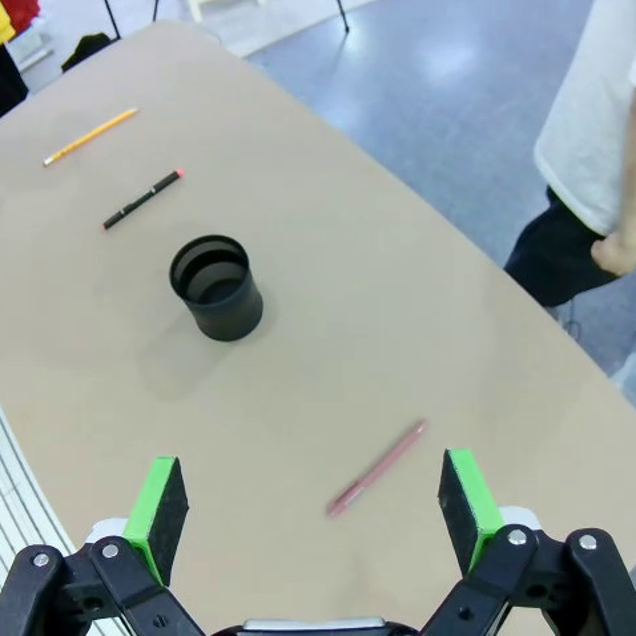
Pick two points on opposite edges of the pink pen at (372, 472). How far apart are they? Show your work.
Actual size ≈ 14.0 cm
Edge pixels: (328, 514), (426, 423)
Size in pixels = √((426 − 328)² + (514 − 423)²) = 134 px
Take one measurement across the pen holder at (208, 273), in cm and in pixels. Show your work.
Actual size ≈ 11.9 cm
Edge pixels: (190, 241), (249, 331)
Size in pixels = √((249 − 190)² + (331 − 241)²) = 108 px
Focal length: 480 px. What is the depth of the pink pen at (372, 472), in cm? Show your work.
Depth = focal length × actual size / size in pixels = 480 × 14.0 / 134 = 50.1 cm
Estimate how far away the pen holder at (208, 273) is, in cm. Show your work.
Depth = focal length × actual size / size in pixels = 480 × 11.9 / 108 = 52.9 cm
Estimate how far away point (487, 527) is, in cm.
9.8
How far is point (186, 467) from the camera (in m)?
0.498
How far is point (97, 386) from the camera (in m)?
0.539
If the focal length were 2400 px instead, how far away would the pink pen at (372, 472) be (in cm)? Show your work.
Depth = focal length × actual size / size in pixels = 2400 × 14.0 / 134 = 250.7 cm
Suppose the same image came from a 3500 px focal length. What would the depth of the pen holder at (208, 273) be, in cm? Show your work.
Depth = focal length × actual size / size in pixels = 3500 × 11.9 / 108 = 385.6 cm
